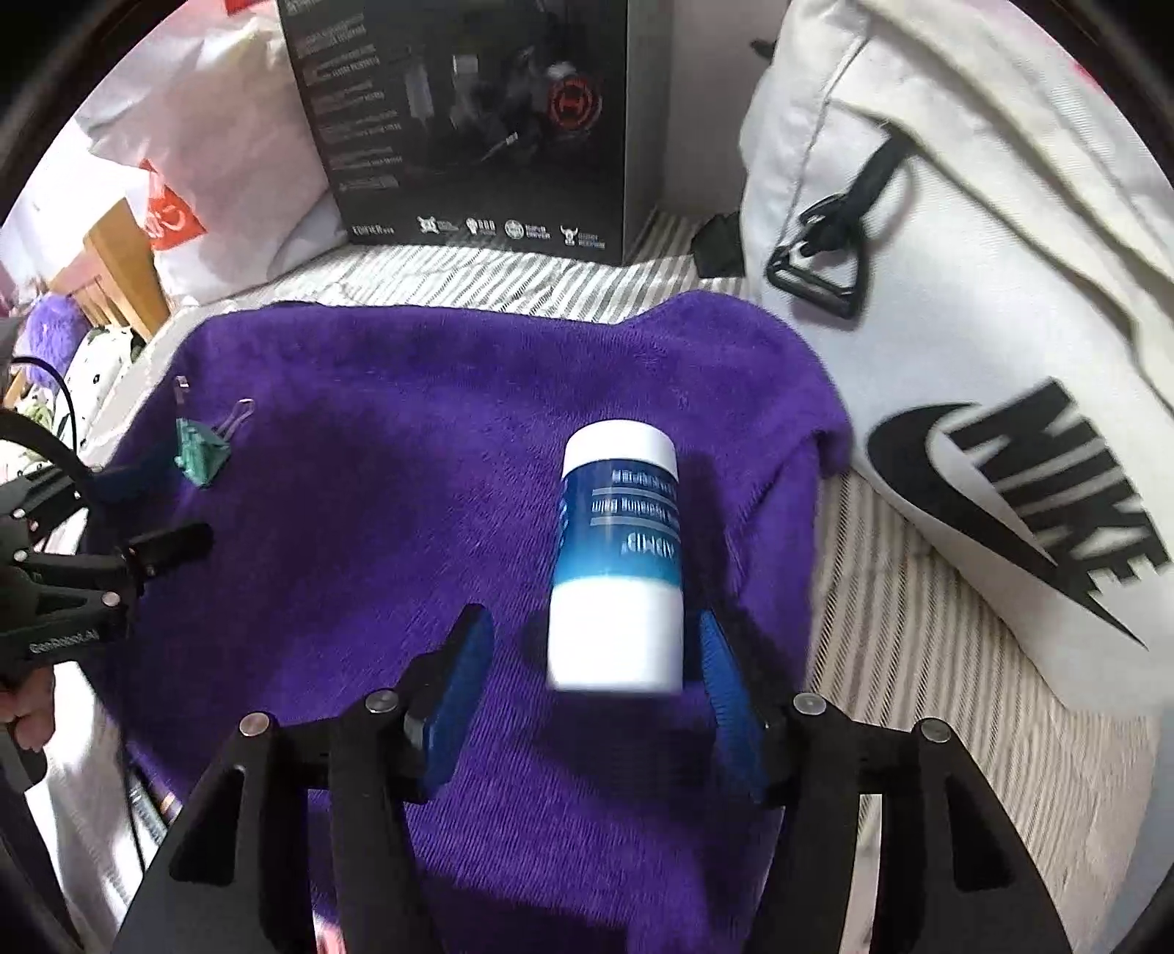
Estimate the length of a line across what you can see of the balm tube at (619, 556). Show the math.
Physical size ≈ 3.2 cm
Edge pixels: (557, 555), (680, 558)
Apparent size = sqrt((680 - 557)^2 + (558 - 555)^2) = 123 px
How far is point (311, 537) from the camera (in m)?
0.153
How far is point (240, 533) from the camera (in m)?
0.153
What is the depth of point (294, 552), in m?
0.149
